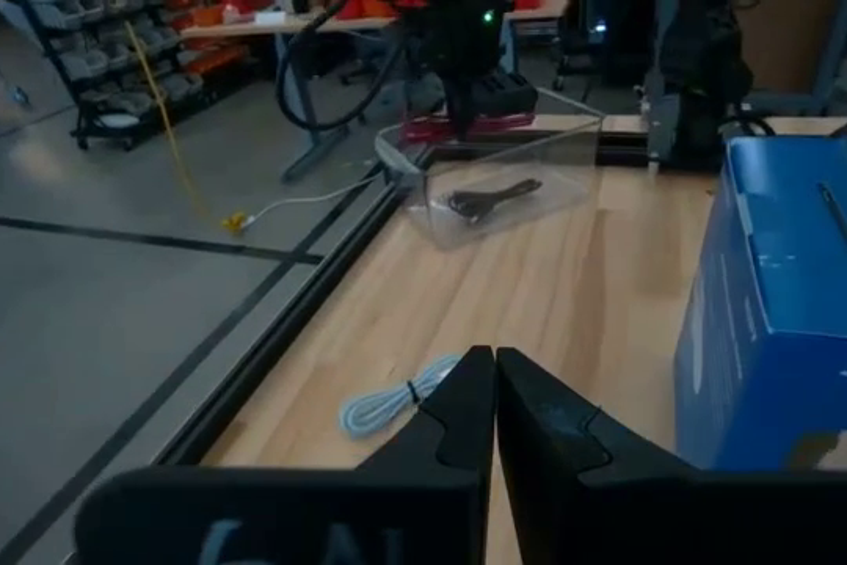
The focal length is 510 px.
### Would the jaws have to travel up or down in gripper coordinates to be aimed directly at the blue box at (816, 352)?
down

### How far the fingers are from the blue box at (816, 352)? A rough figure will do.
136 millimetres

